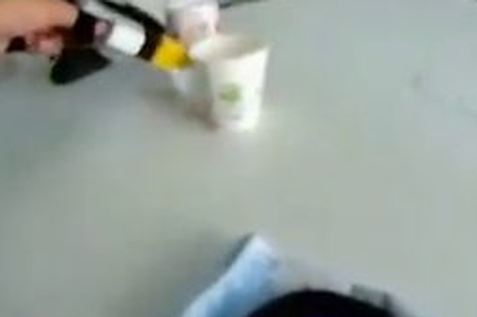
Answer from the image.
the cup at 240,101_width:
5.8 cm
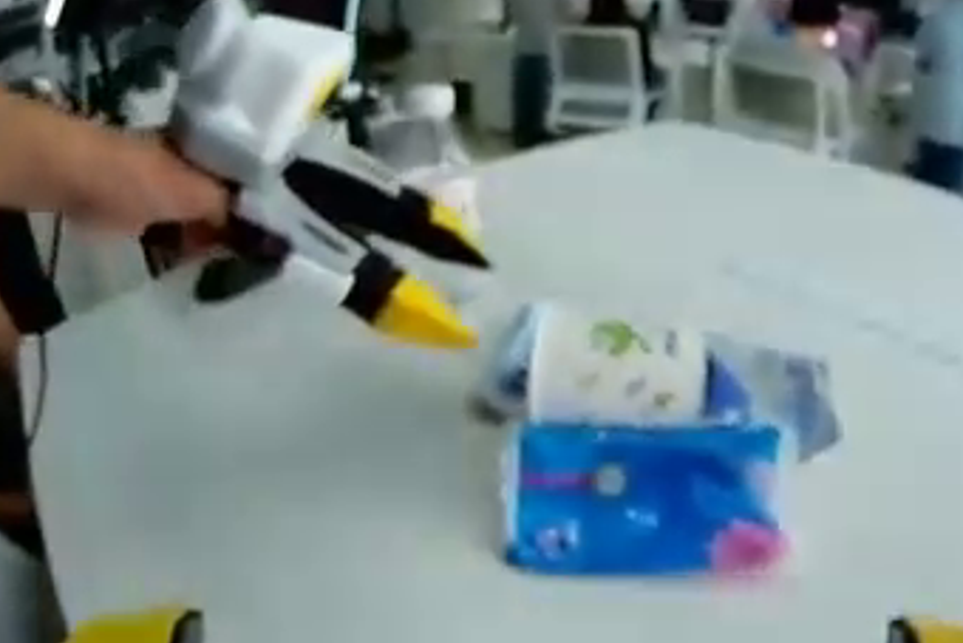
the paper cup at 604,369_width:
4.7 cm
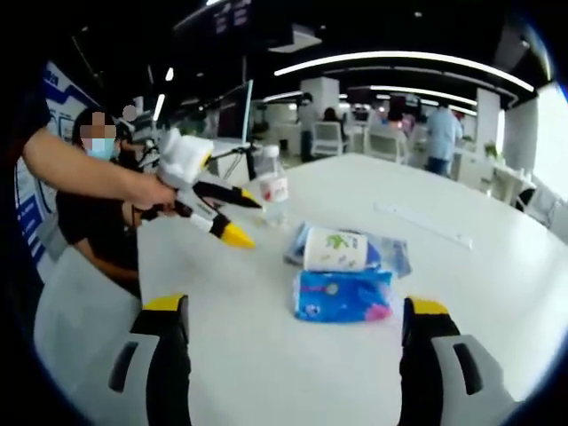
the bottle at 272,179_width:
5.5 cm
